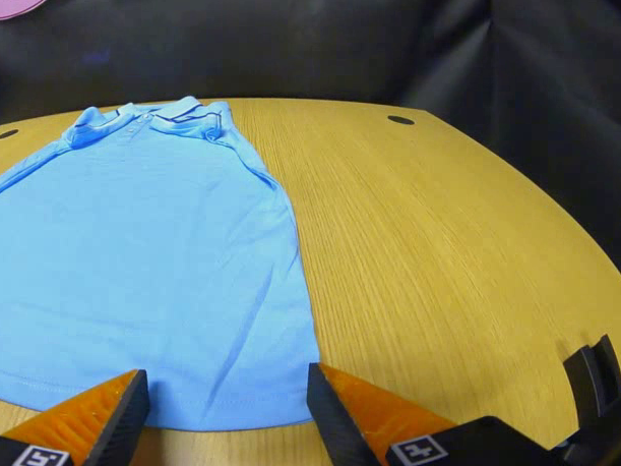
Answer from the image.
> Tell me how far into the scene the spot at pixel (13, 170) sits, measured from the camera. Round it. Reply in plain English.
It's roughly 0.29 metres from the lens.
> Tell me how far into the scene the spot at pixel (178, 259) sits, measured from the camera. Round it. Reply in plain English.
It's roughly 0.22 metres from the lens.
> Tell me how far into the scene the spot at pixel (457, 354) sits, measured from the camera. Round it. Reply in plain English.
It's roughly 0.18 metres from the lens.
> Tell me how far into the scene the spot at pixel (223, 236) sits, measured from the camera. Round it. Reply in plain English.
It's roughly 0.25 metres from the lens.
